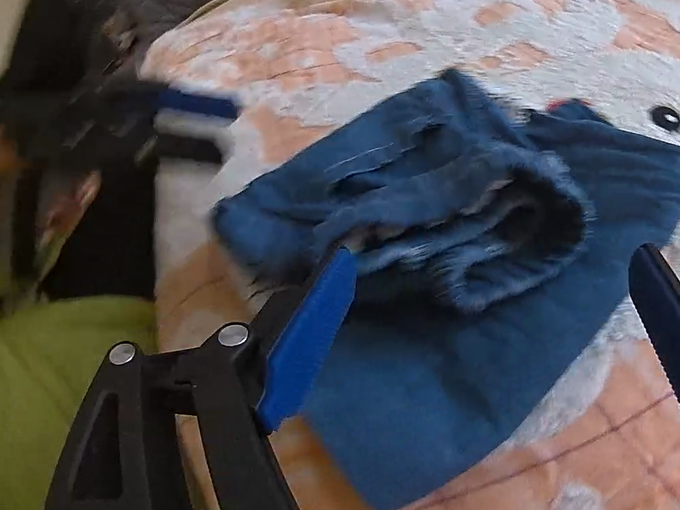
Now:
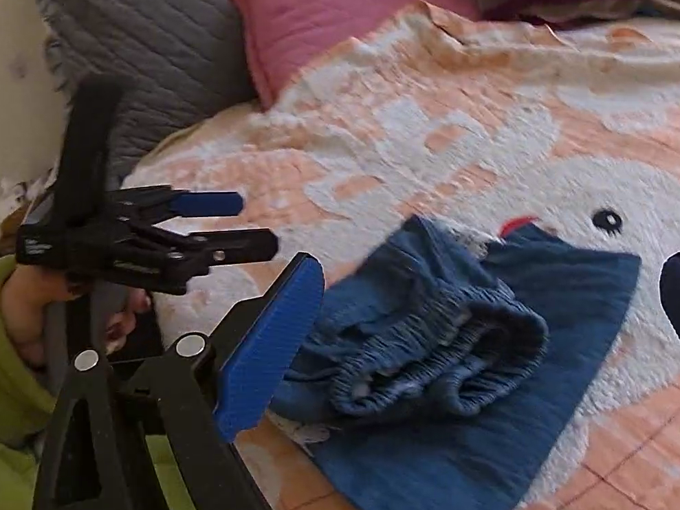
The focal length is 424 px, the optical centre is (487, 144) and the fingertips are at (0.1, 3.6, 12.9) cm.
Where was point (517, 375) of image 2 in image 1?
[540, 272]
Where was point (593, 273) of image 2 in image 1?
[646, 166]
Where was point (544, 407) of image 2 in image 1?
[561, 320]
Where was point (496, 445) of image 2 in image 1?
[493, 360]
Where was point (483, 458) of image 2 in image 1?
[473, 374]
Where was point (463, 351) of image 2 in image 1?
[485, 225]
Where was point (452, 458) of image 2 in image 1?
[435, 367]
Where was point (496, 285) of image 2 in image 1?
[543, 154]
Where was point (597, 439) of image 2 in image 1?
[619, 375]
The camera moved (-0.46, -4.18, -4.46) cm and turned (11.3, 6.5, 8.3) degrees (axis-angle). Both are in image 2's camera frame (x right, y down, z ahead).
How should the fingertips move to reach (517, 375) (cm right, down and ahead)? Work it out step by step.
Match in image 1: (540, 272)
Lens distortion: too large to triangulate
Depth by eye ≈ 20.8 cm
Right of the camera ≈ 1.7 cm
Down from the camera ≈ 12.7 cm
Offset = (right, down, depth) - fingertips = (1.7, 12.7, 20.8) - (0.1, 3.6, 12.9) = (1.6, 9.1, 7.9) cm
Would the fingertips close on that exact spot? no
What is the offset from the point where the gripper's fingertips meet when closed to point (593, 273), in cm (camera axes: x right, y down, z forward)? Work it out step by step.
Match in image 1: (646, 166)
Lens distortion: too large to triangulate
Depth by eye ≈ 26.4 cm
Right of the camera ≈ 7.0 cm
Down from the camera ≈ 8.5 cm
Offset = (right, down, depth) - fingertips = (7.0, 8.5, 26.4) - (0.1, 3.6, 12.9) = (6.9, 4.9, 13.5) cm
Would the fingertips close on that exact spot? no
